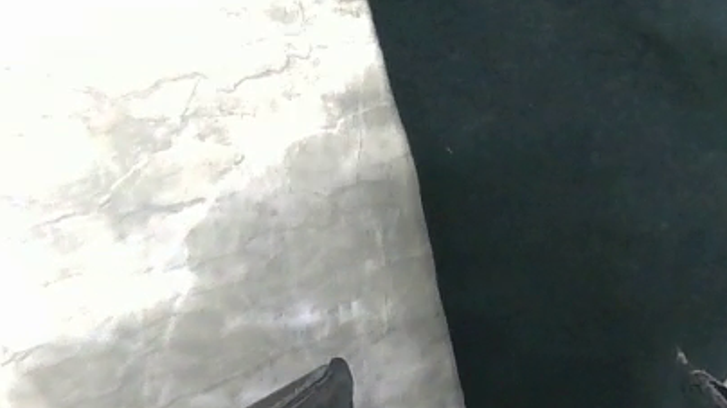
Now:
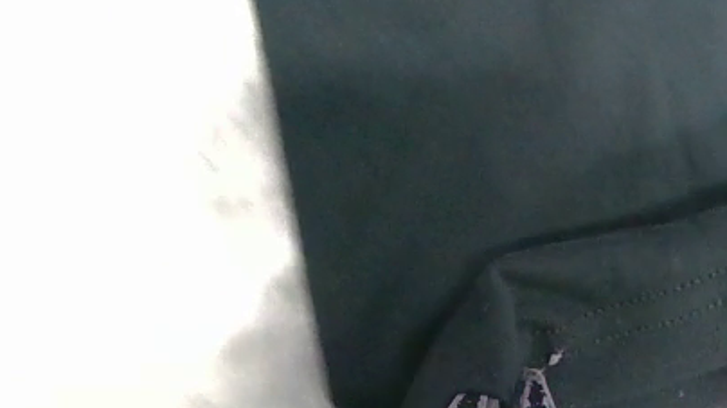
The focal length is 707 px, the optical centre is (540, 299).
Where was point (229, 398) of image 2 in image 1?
[289, 207]
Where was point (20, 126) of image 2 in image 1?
out of view
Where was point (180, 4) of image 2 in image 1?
out of view
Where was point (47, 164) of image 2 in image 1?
out of view
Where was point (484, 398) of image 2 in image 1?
on the gripper
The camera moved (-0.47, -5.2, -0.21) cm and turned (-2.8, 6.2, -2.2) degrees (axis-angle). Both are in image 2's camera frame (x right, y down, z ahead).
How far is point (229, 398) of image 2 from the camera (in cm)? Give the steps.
In image 1: (289, 207)
Lens distortion: small
Without the rotation = (289, 207) rotated by (2.8, -6.2, 2.2) degrees = (201, 155)
Parallax in y = 155 - 398 = -243 px
Pixels from centre = 155 - 299 = -144 px
Depth = (focal length * move down - pixels from centre * move ahead) / parallax = (707 * (-5.2) - (-144) * (-0.21)) / (-243) = (-3676.4 - 30.24) / (-243) = -3706.64 / (-243) = 15.3 cm
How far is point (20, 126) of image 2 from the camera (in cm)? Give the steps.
In image 1: out of view, so can't triangulate
Depth ~ 11.9 cm
